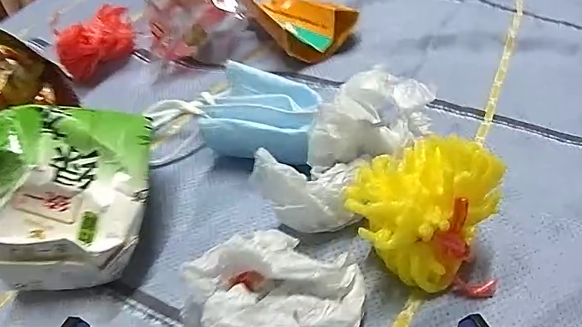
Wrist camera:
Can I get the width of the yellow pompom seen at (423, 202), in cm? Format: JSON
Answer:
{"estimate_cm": 4.1}
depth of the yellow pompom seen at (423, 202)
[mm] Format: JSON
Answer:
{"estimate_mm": 132}
